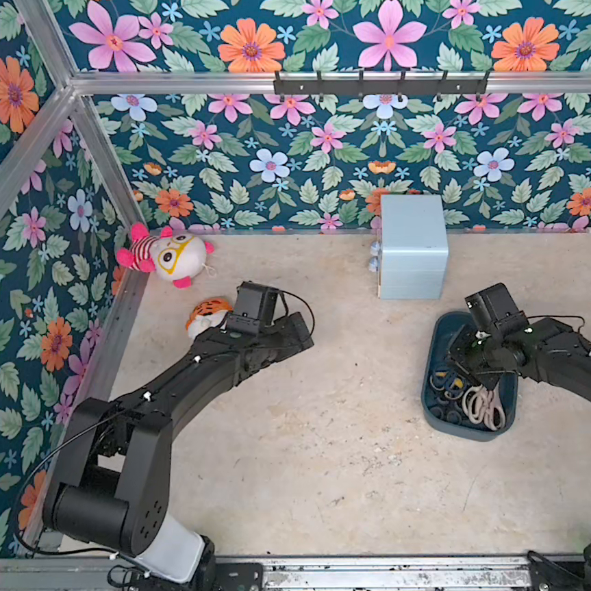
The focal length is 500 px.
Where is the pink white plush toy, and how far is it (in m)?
(179, 258), 1.088 m
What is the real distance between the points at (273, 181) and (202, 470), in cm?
63.0
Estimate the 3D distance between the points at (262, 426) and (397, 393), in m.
0.261
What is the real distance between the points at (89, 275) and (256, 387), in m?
0.444
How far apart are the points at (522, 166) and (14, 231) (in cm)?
101.2
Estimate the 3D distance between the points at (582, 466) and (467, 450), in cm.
19.8
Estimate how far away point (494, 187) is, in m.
1.176
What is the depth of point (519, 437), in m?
0.910
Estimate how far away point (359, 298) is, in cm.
111.4
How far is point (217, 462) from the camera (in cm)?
88.3
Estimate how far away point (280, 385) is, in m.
0.981
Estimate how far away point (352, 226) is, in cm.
125.7
